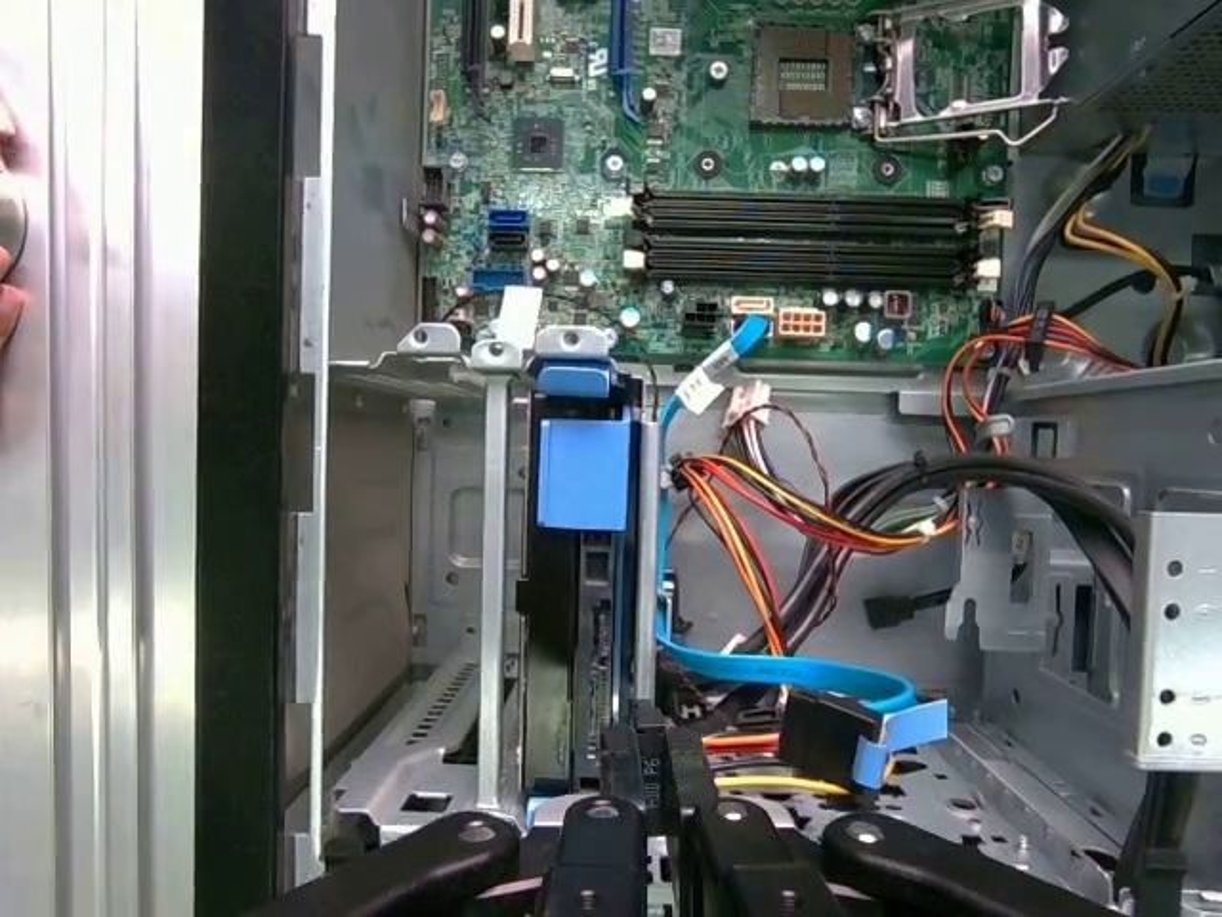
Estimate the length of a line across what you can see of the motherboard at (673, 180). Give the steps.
Actual size ≈ 24.0 cm
Endpoints: (426, 179), (1005, 183)
Apparent size = √((1005 − 426)² + (183 − 179)²) = 579 px
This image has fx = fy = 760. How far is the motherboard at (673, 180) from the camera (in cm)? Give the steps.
Distance from the camera = focal length × actual size ÷ apparent size = 760 × 24.0 ÷ 579 = 31.5 cm
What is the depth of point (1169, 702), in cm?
17.3
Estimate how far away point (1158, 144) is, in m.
0.308
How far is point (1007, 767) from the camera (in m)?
0.274
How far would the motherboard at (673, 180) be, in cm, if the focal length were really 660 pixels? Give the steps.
Distance from the camera = focal length × actual size ÷ apparent size = 660 × 24.0 ÷ 579 = 27.4 cm
